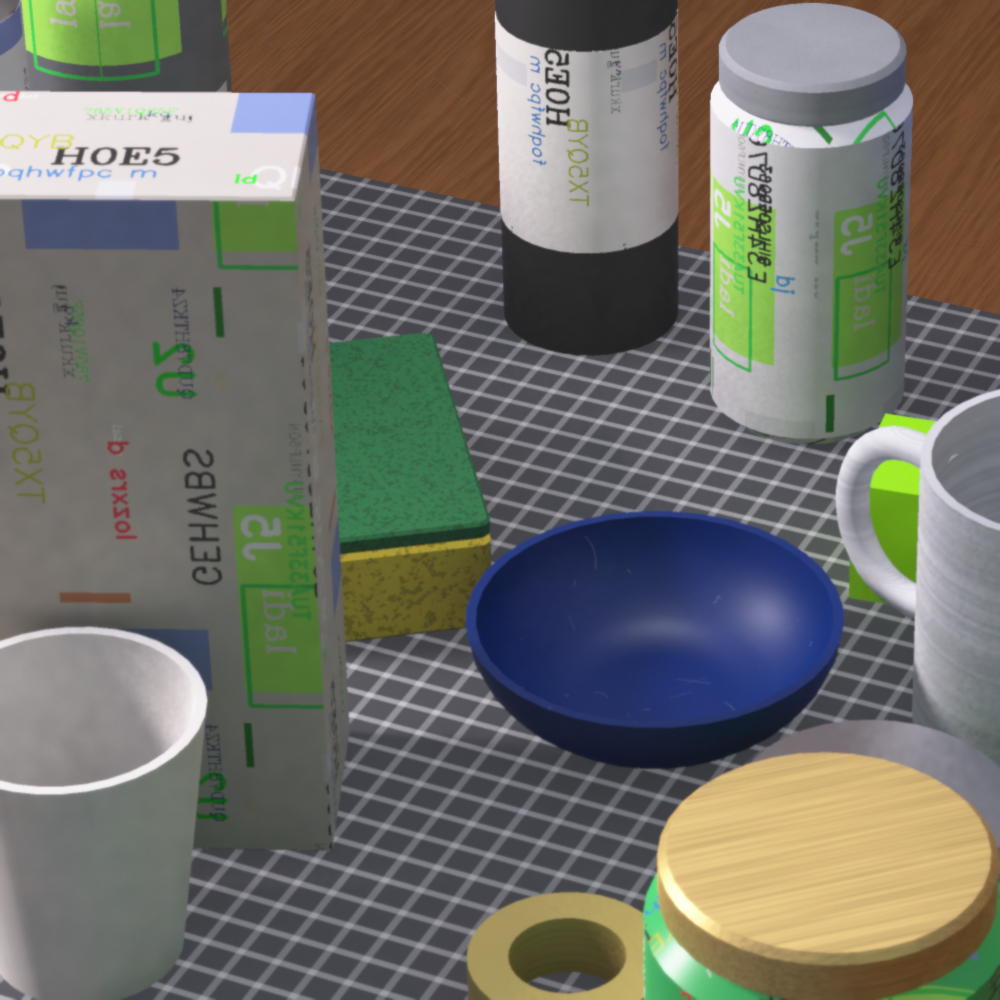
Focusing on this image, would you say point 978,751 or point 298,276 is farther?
point 978,751

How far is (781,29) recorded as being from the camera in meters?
1.38

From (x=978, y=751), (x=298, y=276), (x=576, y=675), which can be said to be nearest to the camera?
(x=298, y=276)

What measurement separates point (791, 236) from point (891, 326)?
5.4 cm

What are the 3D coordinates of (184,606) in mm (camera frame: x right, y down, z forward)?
(-87, 29, 1206)

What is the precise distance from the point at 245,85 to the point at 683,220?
368 millimetres

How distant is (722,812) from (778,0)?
221.8cm

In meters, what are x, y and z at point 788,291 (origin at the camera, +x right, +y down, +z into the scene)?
(0.092, -0.066, 1.387)

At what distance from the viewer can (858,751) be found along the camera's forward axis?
1.23 metres

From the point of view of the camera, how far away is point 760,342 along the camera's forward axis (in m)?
1.40

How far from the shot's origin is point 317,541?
120.0 cm

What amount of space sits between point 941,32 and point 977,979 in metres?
2.20

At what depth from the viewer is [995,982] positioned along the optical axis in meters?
1.02

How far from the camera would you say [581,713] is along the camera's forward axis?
1.25m

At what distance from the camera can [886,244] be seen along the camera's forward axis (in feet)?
4.55

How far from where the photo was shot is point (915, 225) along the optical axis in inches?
115.26

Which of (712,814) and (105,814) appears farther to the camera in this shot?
(105,814)
